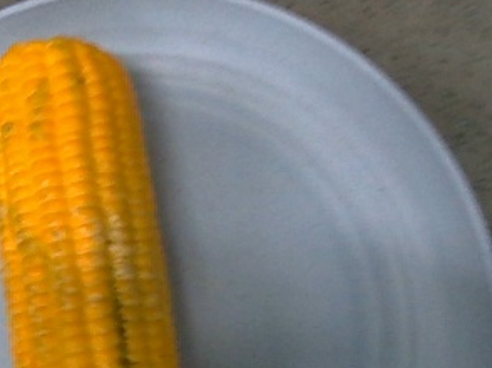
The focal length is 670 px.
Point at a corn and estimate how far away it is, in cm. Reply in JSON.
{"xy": [84, 271], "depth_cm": 17.6}
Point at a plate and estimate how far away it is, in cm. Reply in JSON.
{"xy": [343, 335], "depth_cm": 21.4}
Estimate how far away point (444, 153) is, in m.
0.200
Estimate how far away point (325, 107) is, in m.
0.221
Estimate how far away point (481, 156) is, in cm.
23.2
